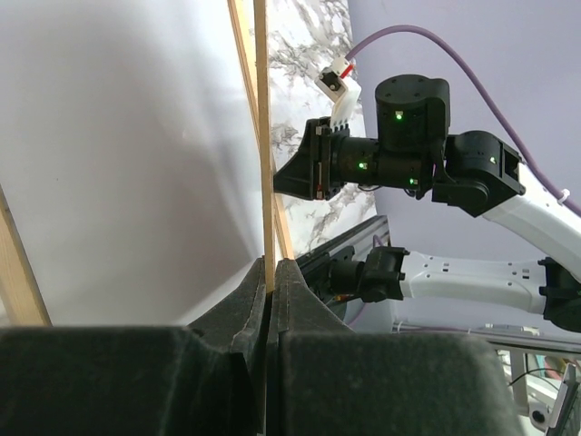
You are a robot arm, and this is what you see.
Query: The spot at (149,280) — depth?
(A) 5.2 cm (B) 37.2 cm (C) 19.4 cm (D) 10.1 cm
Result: (B) 37.2 cm
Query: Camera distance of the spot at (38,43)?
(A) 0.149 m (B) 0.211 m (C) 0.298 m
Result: (C) 0.298 m
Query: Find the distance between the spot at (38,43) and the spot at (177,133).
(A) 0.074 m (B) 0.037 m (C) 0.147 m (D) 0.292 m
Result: (C) 0.147 m
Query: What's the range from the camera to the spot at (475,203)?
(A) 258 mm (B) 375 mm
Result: (B) 375 mm
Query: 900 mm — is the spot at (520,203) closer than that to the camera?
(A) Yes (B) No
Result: (A) Yes
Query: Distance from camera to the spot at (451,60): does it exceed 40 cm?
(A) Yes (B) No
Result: (A) Yes
